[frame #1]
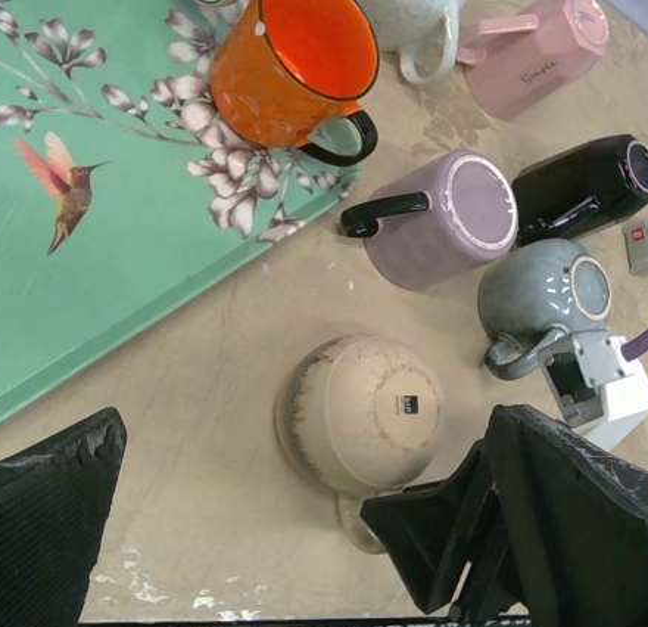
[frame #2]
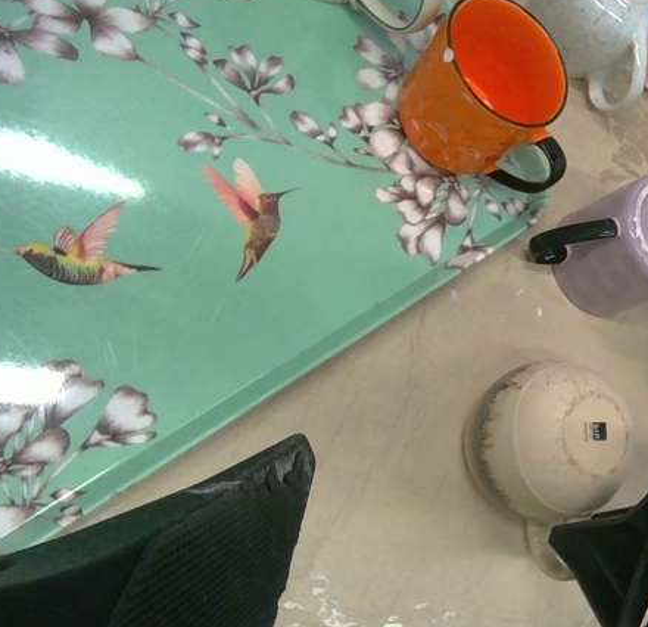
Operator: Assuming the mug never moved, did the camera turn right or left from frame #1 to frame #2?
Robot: left
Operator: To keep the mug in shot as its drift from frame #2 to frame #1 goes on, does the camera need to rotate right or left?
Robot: left
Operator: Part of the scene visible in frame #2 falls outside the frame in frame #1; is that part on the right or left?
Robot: left
